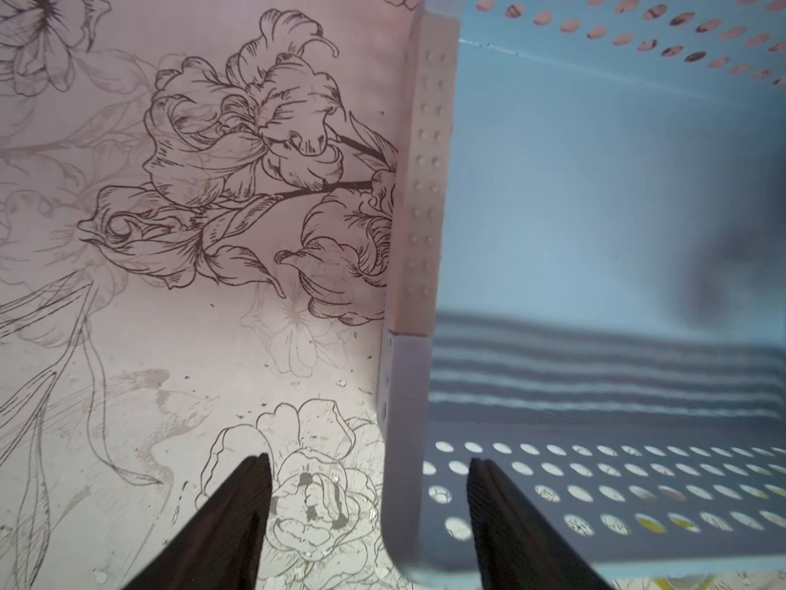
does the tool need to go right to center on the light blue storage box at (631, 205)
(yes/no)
yes

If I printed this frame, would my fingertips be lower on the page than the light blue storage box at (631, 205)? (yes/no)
Yes.

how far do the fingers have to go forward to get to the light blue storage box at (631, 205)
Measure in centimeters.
Approx. 12.6 cm.

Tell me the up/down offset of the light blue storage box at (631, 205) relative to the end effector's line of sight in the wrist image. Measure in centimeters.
The light blue storage box at (631, 205) is 4.3 cm up.

